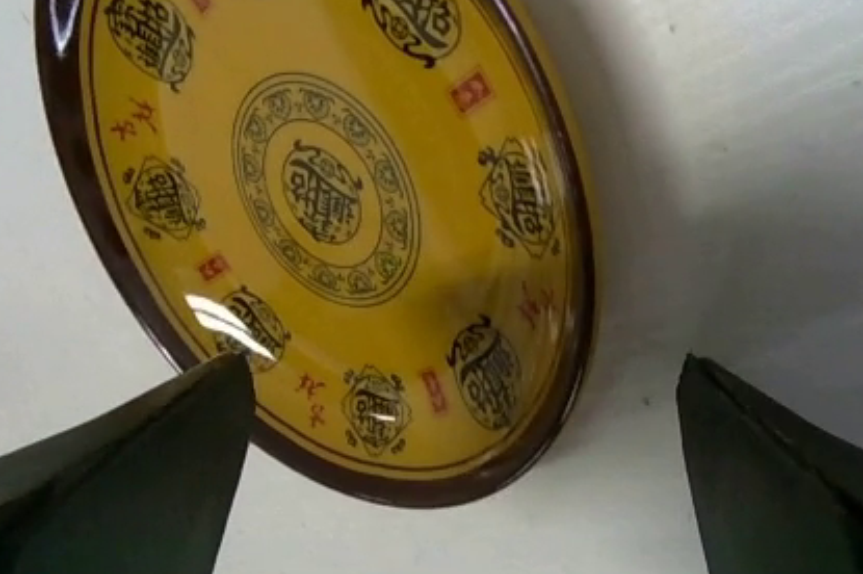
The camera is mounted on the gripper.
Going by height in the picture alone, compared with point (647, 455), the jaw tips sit higher.
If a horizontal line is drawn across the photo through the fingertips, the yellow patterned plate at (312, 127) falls above it.
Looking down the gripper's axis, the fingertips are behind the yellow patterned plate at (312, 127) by 0.052 m.
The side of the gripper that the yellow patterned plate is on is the left.
